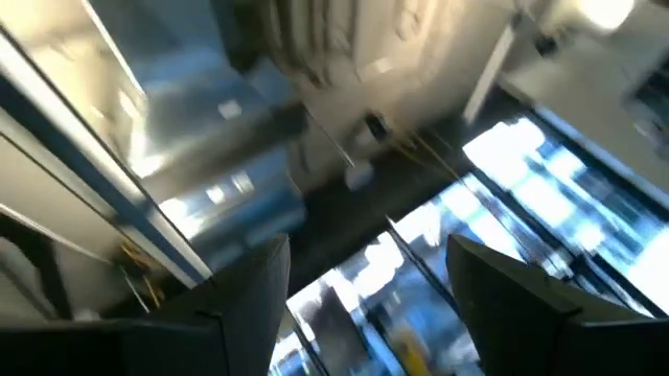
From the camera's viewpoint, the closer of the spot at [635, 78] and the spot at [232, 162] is the spot at [232, 162].
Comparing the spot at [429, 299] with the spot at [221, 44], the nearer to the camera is the spot at [221, 44].
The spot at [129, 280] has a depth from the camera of 2.4 meters.
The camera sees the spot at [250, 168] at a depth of 2.3 meters.
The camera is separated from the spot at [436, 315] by 2.7 meters.
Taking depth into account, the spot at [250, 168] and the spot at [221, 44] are 0.9 meters apart.
